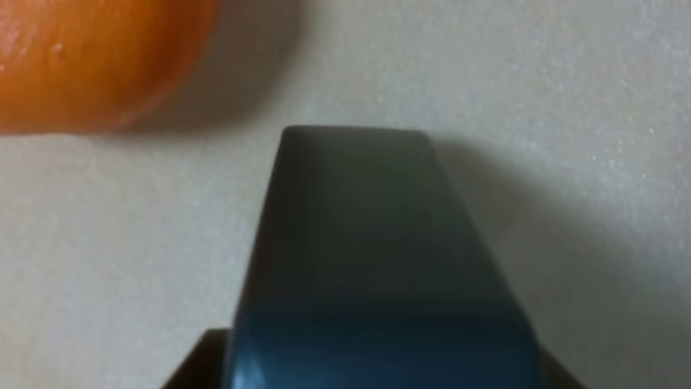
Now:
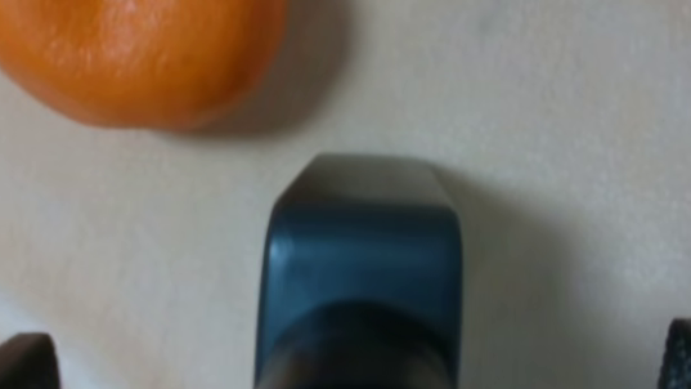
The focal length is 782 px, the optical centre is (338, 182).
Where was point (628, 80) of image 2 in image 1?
[638, 48]
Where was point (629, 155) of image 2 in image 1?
[642, 137]
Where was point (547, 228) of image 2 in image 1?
[547, 227]
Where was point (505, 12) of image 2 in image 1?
out of view
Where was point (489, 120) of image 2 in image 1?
[475, 102]
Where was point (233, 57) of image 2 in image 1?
[151, 40]
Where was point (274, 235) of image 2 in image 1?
moved
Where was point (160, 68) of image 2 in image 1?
[55, 59]
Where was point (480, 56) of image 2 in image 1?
[462, 26]
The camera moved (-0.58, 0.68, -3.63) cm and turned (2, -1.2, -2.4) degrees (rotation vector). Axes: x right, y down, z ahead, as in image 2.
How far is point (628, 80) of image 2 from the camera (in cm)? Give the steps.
Match in image 1: (638, 48)
Lens distortion: small
Without the rotation = (638, 48) rotated by (-2, 1.2, 2.4) degrees = (660, 88)
Shift in x = 660 - 628 = 32 px
Pixels from centre = 660 - 338 = 322 px
Depth = (focal length * move right - pixels from centre * move ahead) / shift = (782 * (-0.58) - 322 * (-3.63)) / 32 = (-453.56 - (-1168.86)) / 32 = 715.3 / 32 = 22.4 cm
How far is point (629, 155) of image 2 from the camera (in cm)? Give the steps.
Match in image 1: (642, 137)
Lens distortion: small
Without the rotation = (642, 137) rotated by (-2, 1.2, 2.4) degrees = (662, 177)
Shift in x = 662 - 629 = 33 px
Pixels from centre = 662 - 338 = 324 px
Depth = (focal length * move right - pixels from centre * move ahead) / shift = (782 * (-0.58) - 324 * (-3.63)) / 33 = (-453.56 - (-1176.12)) / 33 = 722.56 / 33 = 21.9 cm
